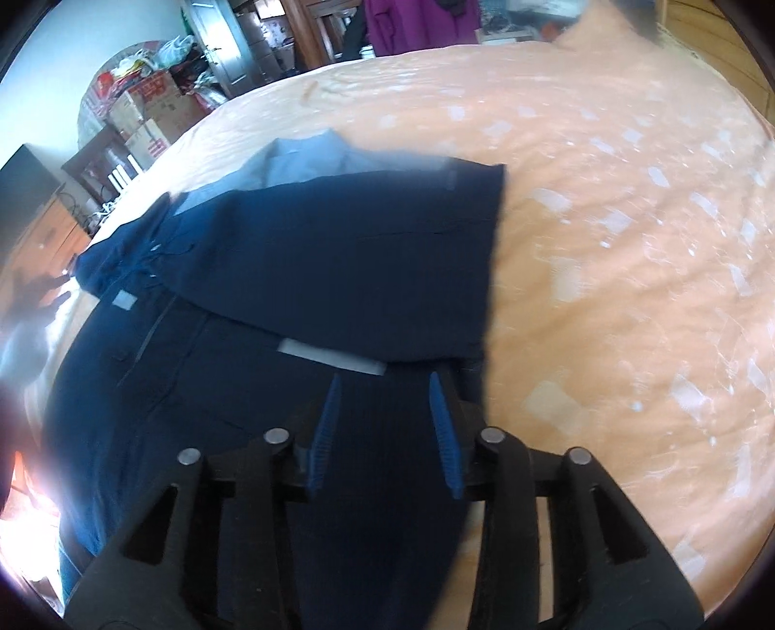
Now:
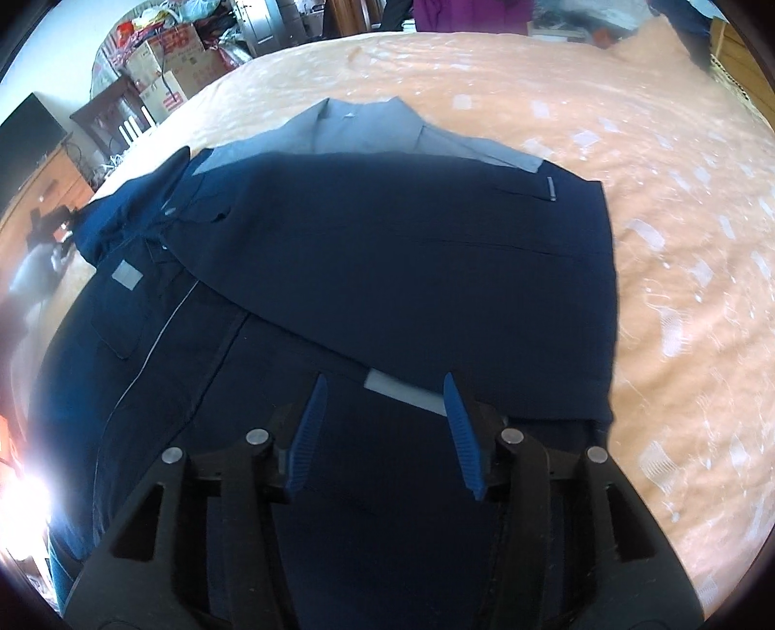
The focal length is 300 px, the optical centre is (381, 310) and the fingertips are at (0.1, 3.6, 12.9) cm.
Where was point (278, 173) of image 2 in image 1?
[235, 207]
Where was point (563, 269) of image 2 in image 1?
[445, 241]
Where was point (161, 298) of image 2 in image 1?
[149, 312]
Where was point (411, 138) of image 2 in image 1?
[336, 163]
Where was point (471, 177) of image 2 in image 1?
[377, 185]
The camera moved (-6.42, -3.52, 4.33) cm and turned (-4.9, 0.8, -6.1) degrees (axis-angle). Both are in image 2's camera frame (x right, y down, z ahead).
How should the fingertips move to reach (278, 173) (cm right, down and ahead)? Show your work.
Match in image 1: (235, 207)
Lens distortion: too large to triangulate
Depth by eye ~ 23.4 cm
Right of the camera ~ -9.1 cm
Down from the camera ~ -12.1 cm
From the fingertips = (right, down, depth) - fingertips = (-9.1, -12.1, 23.4) - (0.1, 3.6, 12.9) = (-9.2, -15.7, 10.5) cm
Would closing now pinch that exact spot? no
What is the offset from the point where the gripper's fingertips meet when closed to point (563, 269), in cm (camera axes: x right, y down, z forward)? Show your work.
Match in image 1: (445, 241)
Lens distortion: too large to triangulate
Depth by eye ~ 15.8 cm
Right of the camera ~ 11.1 cm
Down from the camera ~ -2.5 cm
From the fingertips = (right, down, depth) - fingertips = (11.1, -2.5, 15.8) - (0.1, 3.6, 12.9) = (11.0, -6.1, 2.9) cm
Would closing now pinch that exact spot? no
